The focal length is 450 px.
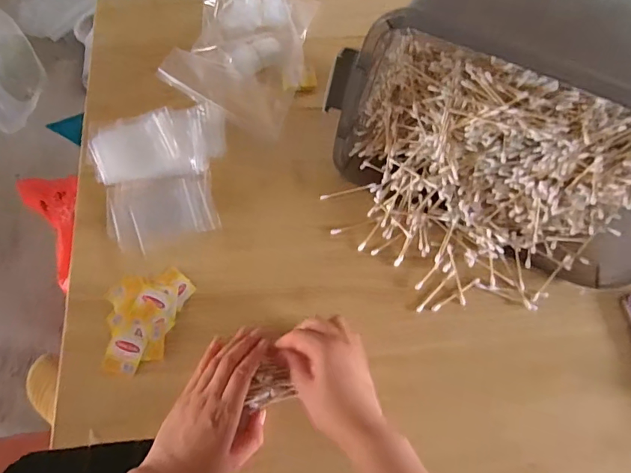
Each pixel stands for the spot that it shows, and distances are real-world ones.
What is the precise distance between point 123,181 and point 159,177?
1.81 inches

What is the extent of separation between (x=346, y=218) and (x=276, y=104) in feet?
0.65

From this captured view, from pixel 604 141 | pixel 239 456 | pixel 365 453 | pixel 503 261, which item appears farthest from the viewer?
pixel 503 261

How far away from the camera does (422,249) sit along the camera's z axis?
1.871 feet

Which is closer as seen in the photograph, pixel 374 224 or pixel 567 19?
pixel 567 19

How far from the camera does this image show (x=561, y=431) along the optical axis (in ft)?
1.67

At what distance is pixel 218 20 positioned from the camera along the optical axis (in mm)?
664

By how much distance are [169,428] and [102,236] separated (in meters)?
0.24

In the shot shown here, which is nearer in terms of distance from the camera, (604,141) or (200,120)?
(604,141)

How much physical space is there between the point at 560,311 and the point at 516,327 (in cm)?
6.6

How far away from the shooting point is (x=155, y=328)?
1.663 ft

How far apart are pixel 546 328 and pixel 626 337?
0.312 ft

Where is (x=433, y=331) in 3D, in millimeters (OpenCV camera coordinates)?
(130, 105, 535)

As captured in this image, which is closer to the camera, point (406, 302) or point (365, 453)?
point (365, 453)

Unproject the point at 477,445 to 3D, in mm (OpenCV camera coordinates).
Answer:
(164, 213, 498)

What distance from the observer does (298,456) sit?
18.46 inches

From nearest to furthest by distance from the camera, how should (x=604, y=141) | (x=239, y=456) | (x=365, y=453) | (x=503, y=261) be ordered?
1. (x=365, y=453)
2. (x=239, y=456)
3. (x=604, y=141)
4. (x=503, y=261)

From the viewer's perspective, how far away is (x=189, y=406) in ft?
1.49

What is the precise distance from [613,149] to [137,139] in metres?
0.56

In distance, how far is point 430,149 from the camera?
55.8 cm

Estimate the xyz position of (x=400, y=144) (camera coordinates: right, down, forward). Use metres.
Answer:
(0.106, -0.120, 0.581)

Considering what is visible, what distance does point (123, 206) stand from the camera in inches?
21.72

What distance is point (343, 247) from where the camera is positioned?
567mm
